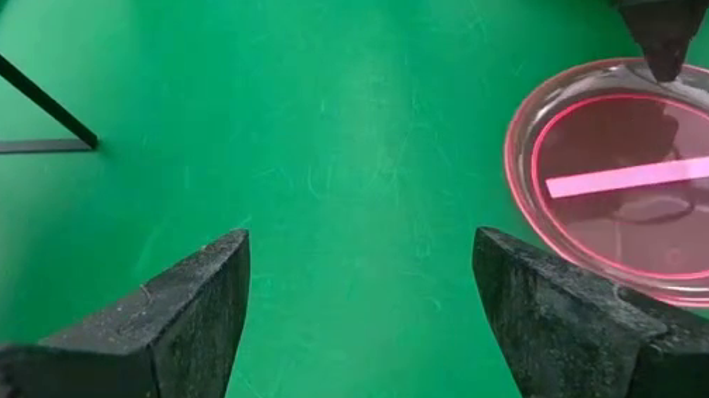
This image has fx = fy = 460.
1. How far in front of the end effector tip, along its axis, is the magenta plate at (643, 186)? Give it in cm.
14.8 cm.
2. How far left or right of the fingertips is the magenta plate at (643, 186)? Give it in cm.
Right by 17.5 cm.
